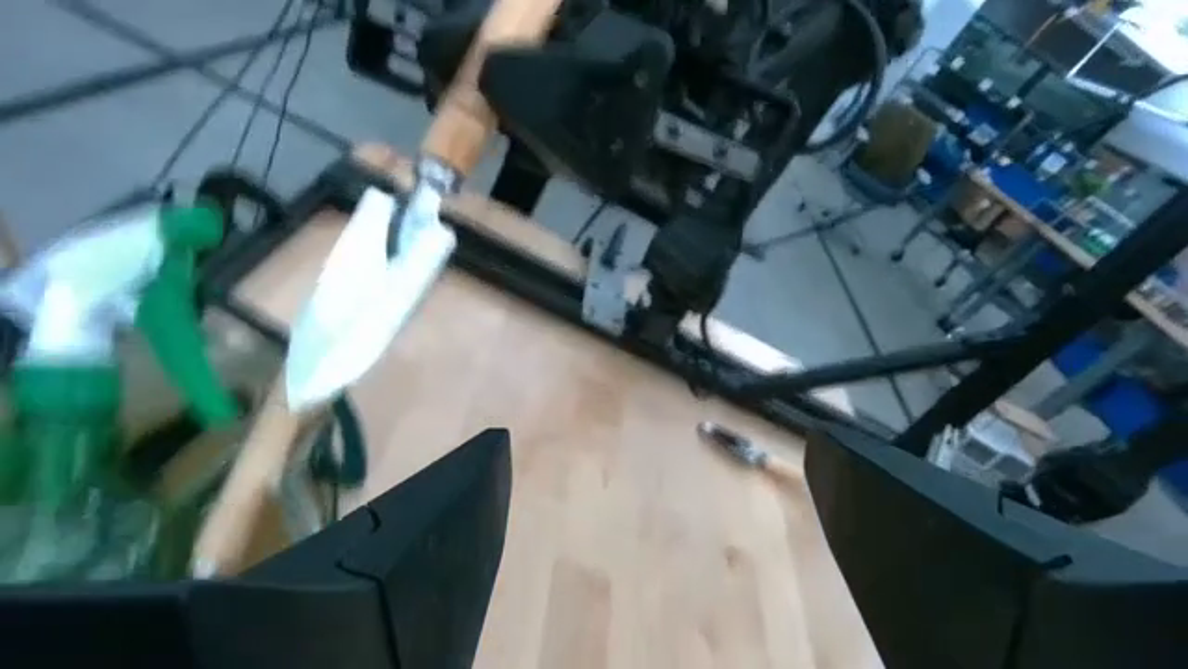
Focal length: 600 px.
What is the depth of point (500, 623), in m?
0.373
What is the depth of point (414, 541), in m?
0.067
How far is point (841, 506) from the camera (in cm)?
9.3
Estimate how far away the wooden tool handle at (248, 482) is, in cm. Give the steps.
Physical size ~ 1.7 cm
Edges: (231, 474), (273, 493)
Size in the image = sqrt((273 - 231)**2 + (493 - 474)**2) = 46 px
Depth = focal length * physical size / size in the image = 600 * 1.7 / 46 = 22.2 cm
